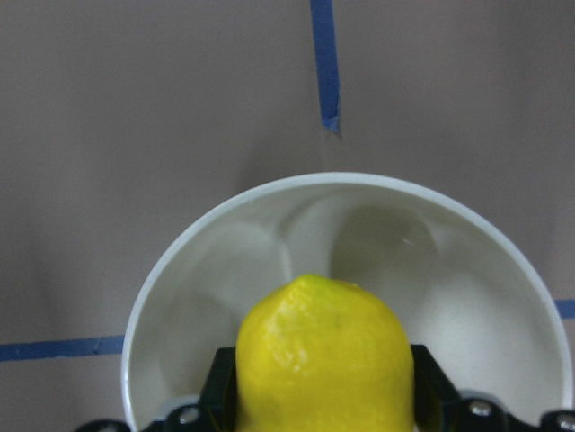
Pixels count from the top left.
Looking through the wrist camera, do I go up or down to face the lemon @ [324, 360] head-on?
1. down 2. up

2

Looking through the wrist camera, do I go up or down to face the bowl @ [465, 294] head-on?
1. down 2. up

2

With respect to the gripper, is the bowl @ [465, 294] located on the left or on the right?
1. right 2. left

1

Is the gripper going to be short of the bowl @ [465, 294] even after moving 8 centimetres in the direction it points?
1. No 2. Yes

1

